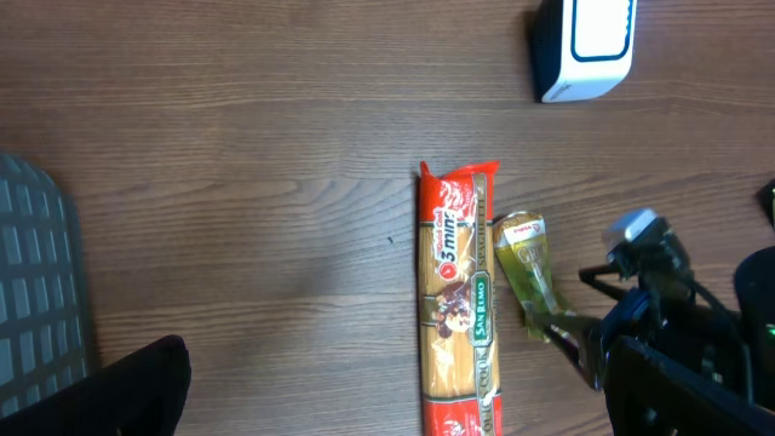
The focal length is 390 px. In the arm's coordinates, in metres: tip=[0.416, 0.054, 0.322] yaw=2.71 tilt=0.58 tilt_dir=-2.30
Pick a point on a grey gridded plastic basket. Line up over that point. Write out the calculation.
Grey gridded plastic basket: pixel (46, 340)
Spot straight below the gripper: (327, 280)
Error right in the image ≈ -0.205 m
Error up in the image ≈ -0.040 m
Image right, in the arm's axes = (cos(yaw), sin(yaw)) = (cos(2.71), sin(2.71)) = (-0.908, 0.418)
Image up, in the arm's axes = (-sin(yaw), cos(yaw)) = (-0.418, -0.908)
Move = error right · image right + error up · image up = -0.205 · (-0.908, 0.418) + (-0.040) · (-0.418, -0.908) = (0.203, -0.049) m
Target = tip + move = (0.416, 0.054) + (0.203, -0.049) = (0.619, 0.005) m
Length of the move = √(0.203² + (-0.049)²) = 0.209 m
Lined up before the move (within 0.02 m)? 0.209 ≥ 0.02, so no
